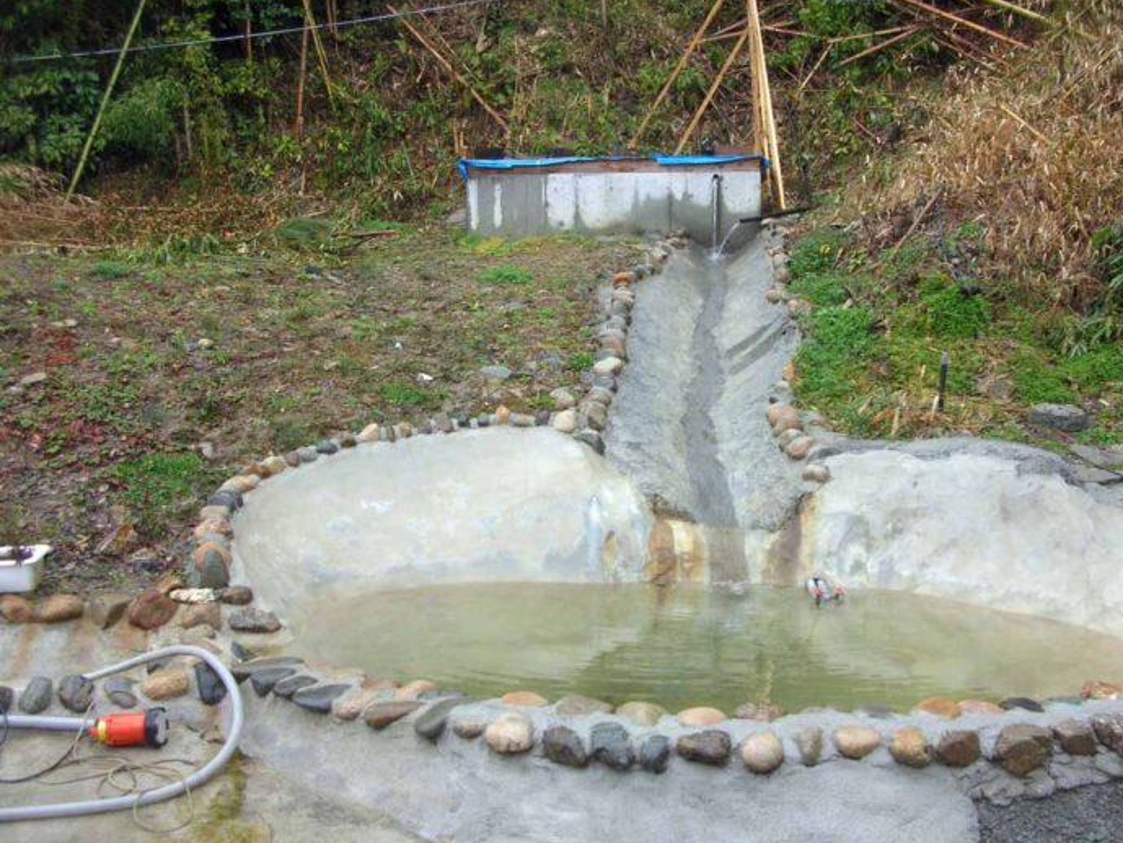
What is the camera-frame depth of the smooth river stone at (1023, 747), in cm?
384.6
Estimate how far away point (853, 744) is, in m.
3.855
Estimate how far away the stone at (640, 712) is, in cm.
490.0
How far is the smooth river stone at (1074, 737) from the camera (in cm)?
394.4
